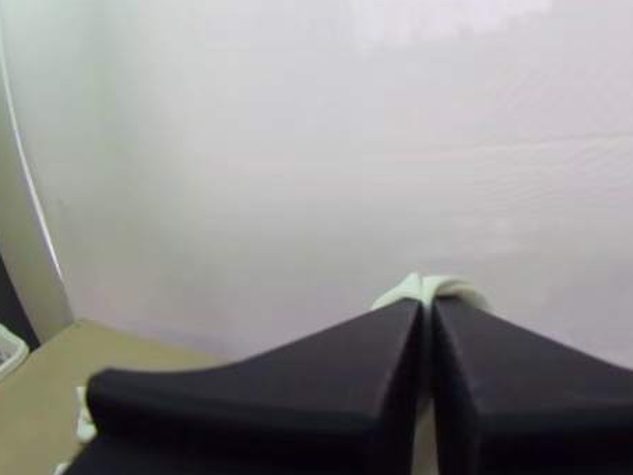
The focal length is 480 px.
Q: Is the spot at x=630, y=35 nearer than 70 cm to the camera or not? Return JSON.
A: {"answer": true}
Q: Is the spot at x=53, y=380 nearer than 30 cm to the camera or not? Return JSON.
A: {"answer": false}
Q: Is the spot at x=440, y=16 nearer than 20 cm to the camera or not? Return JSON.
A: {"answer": false}
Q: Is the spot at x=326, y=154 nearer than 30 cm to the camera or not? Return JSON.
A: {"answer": false}
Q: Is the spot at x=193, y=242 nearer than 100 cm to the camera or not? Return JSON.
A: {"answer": true}
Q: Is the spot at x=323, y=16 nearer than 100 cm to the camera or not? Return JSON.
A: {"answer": true}
